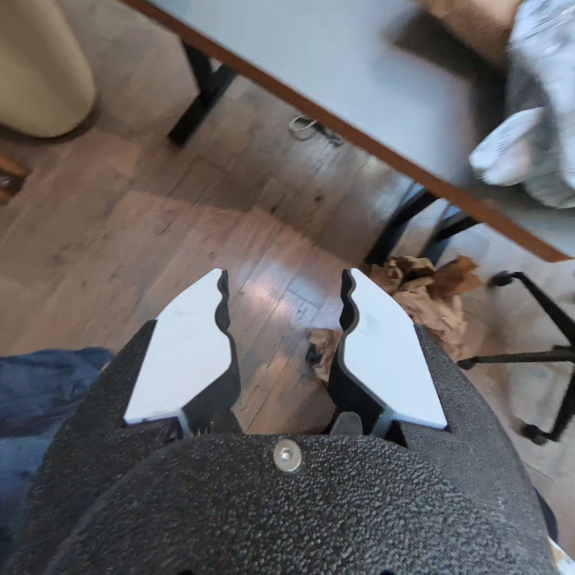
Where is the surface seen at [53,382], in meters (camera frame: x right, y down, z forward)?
(-0.348, 0.141, 0.359)

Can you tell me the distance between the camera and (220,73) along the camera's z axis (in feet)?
3.559

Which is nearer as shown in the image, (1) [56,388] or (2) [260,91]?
(1) [56,388]

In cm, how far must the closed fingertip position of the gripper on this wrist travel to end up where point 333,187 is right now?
106.3

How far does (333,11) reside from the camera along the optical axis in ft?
1.154

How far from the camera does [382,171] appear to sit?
1098 mm

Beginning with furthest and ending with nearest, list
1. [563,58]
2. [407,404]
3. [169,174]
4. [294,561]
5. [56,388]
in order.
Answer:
1. [169,174]
2. [56,388]
3. [563,58]
4. [407,404]
5. [294,561]

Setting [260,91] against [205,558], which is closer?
[205,558]

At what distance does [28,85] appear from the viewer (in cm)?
82.7

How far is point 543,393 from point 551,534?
0.706m

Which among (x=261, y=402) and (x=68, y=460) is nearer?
(x=68, y=460)

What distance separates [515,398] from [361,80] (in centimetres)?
131.7

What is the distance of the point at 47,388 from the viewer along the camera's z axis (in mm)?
340

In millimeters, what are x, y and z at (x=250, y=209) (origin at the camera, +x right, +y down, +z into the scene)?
(-163, -344, 1069)

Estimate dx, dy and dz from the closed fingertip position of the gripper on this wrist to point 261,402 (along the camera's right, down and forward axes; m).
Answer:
(-0.106, 0.480, 0.844)

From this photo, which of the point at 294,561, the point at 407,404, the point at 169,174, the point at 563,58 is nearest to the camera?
the point at 294,561

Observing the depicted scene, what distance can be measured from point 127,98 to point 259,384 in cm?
142.3

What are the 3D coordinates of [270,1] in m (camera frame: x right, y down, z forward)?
(-0.024, -0.417, 0.352)

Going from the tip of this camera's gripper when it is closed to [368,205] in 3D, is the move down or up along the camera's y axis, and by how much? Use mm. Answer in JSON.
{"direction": "up", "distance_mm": 356}

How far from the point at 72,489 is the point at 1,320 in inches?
58.66

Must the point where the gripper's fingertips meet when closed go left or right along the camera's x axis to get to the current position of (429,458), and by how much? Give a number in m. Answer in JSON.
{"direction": "right", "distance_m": 0.032}

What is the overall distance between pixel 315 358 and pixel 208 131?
1.103m

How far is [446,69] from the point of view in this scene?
0.344 meters

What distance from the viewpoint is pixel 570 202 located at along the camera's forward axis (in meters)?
0.278

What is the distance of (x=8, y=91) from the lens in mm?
811

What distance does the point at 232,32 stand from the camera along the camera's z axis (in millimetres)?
347

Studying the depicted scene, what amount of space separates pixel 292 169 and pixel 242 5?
757 millimetres
